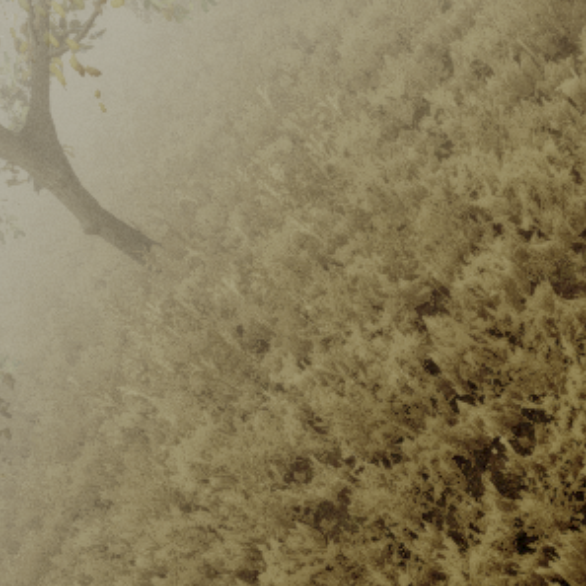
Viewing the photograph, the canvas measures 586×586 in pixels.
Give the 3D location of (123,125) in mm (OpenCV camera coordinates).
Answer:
(-3832, -3598, 15649)

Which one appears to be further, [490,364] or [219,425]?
[219,425]

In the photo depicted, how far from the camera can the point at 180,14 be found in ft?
30.2

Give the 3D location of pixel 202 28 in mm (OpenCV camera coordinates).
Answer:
(-1923, -5470, 15228)

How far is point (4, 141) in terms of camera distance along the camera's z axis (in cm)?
853

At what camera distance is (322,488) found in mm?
5033

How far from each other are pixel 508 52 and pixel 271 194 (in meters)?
2.79

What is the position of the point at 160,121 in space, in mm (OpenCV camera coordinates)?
(-2511, -3111, 13181)

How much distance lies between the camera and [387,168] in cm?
632

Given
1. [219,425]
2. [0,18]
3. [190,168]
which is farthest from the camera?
[0,18]

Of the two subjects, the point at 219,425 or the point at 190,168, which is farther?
the point at 190,168

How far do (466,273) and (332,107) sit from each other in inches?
146

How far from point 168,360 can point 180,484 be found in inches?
66.5

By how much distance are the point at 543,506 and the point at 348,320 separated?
8.81 feet

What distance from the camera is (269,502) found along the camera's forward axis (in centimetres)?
512

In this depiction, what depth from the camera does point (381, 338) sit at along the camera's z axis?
5333mm

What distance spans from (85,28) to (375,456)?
646 cm

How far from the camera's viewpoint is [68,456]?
903 centimetres

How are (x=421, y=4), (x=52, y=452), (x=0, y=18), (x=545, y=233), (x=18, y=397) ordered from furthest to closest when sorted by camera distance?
1. (x=0, y=18)
2. (x=18, y=397)
3. (x=52, y=452)
4. (x=421, y=4)
5. (x=545, y=233)

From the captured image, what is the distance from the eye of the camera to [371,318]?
5749 mm

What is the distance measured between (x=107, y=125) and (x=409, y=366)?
48.3 feet

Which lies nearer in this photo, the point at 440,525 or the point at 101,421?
the point at 440,525

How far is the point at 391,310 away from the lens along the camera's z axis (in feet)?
17.5
